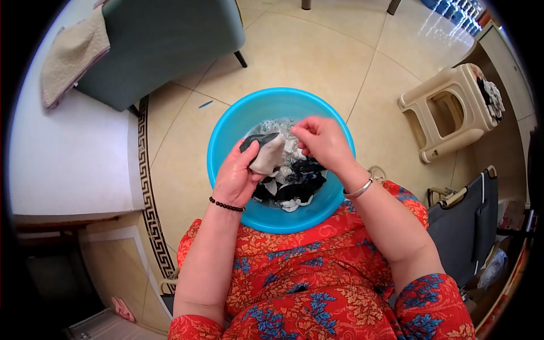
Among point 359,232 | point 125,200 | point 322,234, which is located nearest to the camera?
point 359,232

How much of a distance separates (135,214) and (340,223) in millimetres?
1113

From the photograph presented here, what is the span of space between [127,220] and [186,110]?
2.670 ft

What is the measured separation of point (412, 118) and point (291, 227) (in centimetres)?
85.7

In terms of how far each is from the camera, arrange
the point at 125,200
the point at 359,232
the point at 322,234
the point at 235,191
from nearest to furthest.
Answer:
the point at 235,191 < the point at 359,232 < the point at 322,234 < the point at 125,200

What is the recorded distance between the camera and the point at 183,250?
305 millimetres

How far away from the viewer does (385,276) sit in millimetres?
278

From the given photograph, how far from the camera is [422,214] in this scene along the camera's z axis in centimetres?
24.5

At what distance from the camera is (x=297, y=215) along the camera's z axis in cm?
47.3

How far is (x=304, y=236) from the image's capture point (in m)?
0.381

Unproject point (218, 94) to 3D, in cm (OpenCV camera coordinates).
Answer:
(-29.8, -40.0, 81.2)

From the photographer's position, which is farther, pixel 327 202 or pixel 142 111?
pixel 142 111

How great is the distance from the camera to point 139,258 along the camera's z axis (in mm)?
764

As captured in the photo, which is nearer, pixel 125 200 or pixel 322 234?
pixel 322 234

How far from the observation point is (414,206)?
0.264 meters

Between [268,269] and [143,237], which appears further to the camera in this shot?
[143,237]

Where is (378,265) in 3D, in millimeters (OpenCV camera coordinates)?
(224, 206, 292)

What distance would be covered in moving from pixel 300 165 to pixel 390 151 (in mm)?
536

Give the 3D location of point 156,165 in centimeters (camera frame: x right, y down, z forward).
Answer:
(-65.9, -3.0, 80.3)

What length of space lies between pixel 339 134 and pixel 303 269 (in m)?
0.307

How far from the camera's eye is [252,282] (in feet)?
1.129

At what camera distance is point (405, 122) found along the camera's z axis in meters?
0.720

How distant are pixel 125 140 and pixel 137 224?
1.661ft
